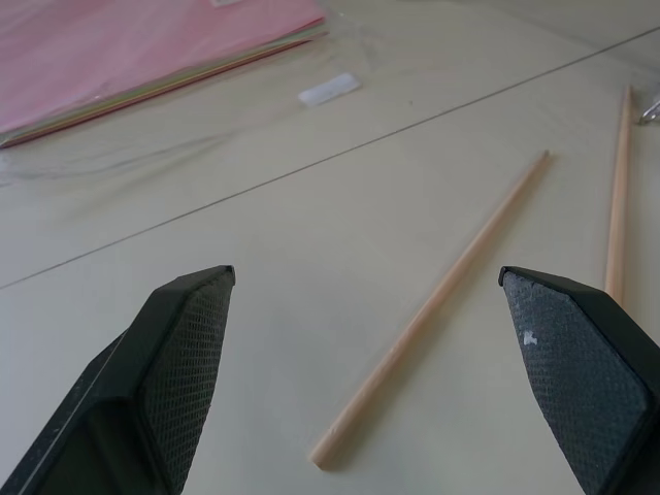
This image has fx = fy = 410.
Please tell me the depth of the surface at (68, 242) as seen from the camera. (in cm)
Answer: Around 26.0 cm.
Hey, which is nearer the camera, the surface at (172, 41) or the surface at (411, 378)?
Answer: The surface at (411, 378) is nearer.
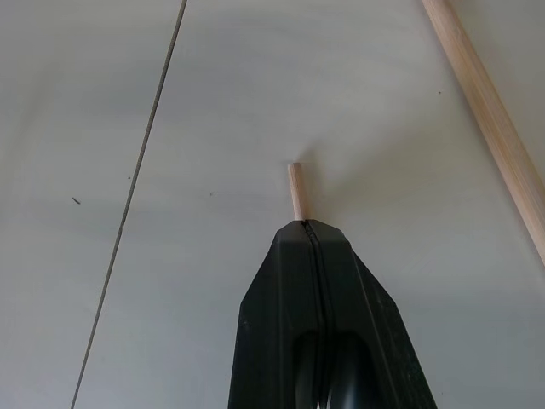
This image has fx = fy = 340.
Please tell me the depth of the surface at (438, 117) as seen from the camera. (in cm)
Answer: Around 10.8 cm.
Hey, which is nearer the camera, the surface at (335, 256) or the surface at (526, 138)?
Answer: The surface at (335, 256) is nearer.
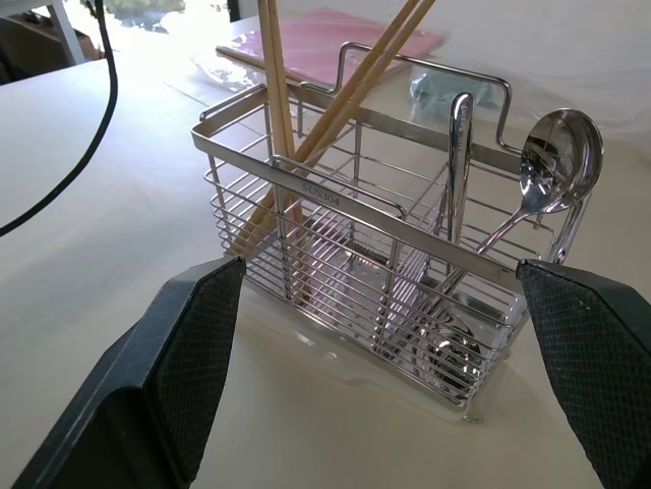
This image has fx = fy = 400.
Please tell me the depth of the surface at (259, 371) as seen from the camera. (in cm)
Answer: Around 28.2 cm.
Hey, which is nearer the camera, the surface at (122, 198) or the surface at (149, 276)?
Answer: The surface at (149, 276) is nearer.
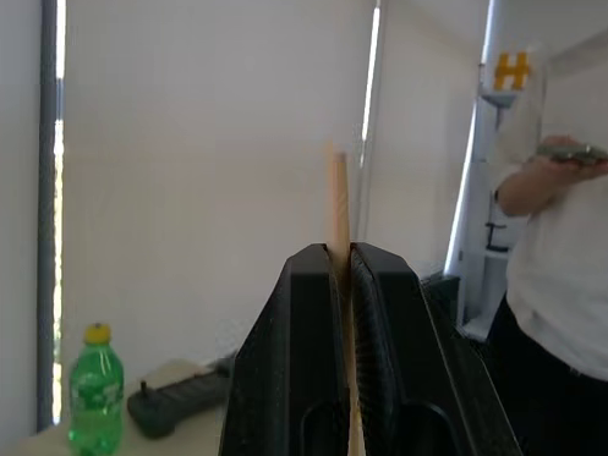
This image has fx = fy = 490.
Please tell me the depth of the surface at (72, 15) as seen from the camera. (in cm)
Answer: Around 90.6 cm.
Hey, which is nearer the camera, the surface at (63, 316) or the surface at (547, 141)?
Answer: The surface at (547, 141) is nearer.
